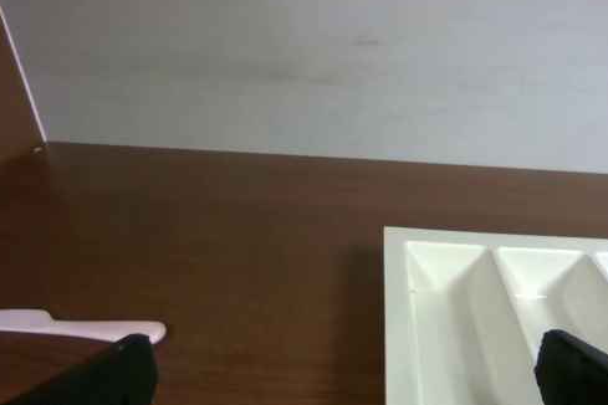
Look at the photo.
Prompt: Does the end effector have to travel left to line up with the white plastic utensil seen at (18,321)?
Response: Yes.

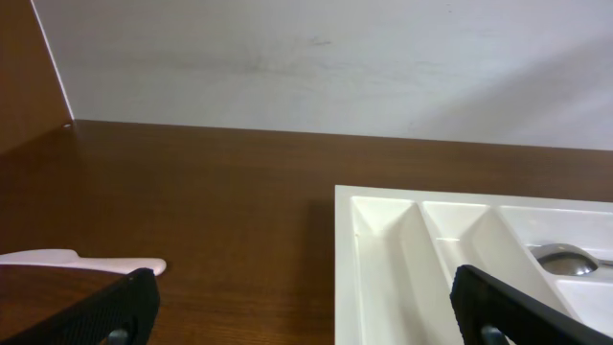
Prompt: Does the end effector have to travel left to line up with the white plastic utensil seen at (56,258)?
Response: Yes.

